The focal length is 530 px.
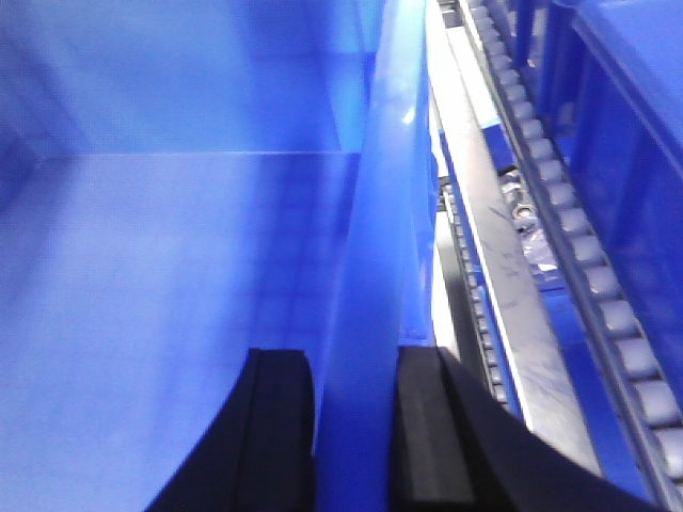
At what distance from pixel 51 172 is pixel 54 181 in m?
0.01

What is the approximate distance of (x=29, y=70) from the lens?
33.8cm

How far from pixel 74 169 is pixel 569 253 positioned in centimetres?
41.2

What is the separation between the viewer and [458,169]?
513mm

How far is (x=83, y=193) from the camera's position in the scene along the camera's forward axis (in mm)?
380

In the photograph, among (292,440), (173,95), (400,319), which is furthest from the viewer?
(173,95)

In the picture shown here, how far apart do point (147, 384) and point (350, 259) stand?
0.20 m

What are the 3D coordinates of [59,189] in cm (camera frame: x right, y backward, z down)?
(-20.3, -38.6, -3.5)

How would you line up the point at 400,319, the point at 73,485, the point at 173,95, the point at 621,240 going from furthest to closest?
the point at 621,240 → the point at 173,95 → the point at 73,485 → the point at 400,319

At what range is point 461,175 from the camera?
1.670ft

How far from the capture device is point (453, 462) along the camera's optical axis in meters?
0.08

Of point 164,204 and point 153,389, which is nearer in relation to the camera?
point 153,389

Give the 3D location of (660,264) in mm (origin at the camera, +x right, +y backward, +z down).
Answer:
(225, -377, 19)

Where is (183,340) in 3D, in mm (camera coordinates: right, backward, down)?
(-91, -308, 60)

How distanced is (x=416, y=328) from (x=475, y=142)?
0.38m

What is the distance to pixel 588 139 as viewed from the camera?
463 millimetres

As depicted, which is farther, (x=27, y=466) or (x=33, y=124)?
(x=33, y=124)

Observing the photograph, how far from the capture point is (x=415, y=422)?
8.8 centimetres

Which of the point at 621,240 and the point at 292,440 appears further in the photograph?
the point at 621,240

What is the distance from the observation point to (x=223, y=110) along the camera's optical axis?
34.3 cm

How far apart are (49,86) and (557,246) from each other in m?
0.42

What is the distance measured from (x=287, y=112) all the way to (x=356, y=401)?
264 millimetres

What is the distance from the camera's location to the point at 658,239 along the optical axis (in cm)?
37.3
